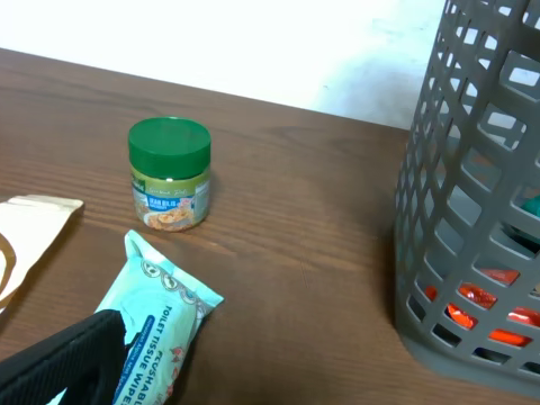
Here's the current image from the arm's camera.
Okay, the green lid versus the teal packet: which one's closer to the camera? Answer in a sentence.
That would be the teal packet.
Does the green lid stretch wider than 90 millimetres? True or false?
false
